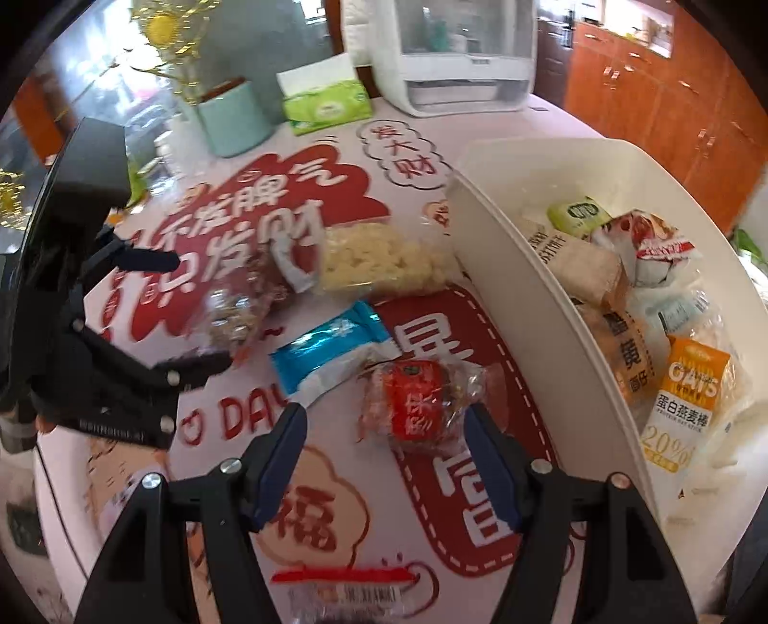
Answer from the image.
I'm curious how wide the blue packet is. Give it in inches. Width-wise, the blue packet comes in at 1.5 inches.
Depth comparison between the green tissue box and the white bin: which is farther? Comparing the green tissue box with the white bin, the object at greater depth is the green tissue box.
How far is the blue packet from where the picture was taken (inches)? In this image, the depth of the blue packet is roughly 7.1 inches.
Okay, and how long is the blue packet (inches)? The estimated length of the blue packet is 3.1 inches.
